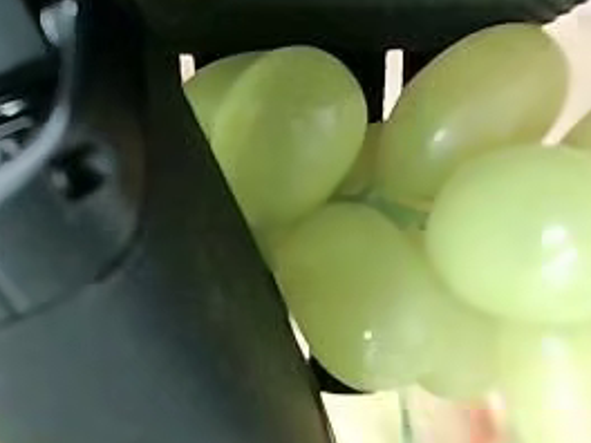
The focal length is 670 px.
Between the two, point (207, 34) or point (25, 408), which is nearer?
point (25, 408)

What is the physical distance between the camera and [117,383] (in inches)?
2.31

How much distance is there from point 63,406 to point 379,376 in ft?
0.148

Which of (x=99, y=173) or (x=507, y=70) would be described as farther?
(x=507, y=70)

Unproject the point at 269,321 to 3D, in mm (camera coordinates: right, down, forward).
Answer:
(-3, 11, 72)

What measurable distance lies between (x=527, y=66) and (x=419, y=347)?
3.9cm

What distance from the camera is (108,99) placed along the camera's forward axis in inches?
2.08

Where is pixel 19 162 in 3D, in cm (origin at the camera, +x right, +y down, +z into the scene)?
(-2.0, -0.4, 4.8)

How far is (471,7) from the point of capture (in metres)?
0.081

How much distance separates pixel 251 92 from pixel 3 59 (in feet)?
0.133

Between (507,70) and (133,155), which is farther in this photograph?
(507,70)

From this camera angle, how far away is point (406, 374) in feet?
0.296

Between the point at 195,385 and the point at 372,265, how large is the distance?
1.37 inches

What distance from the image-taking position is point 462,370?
0.092 metres

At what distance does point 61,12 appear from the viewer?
5.3 centimetres

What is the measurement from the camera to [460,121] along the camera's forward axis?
9.1 cm

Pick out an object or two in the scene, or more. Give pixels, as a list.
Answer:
- grapes [500,233]

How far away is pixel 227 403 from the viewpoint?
66mm
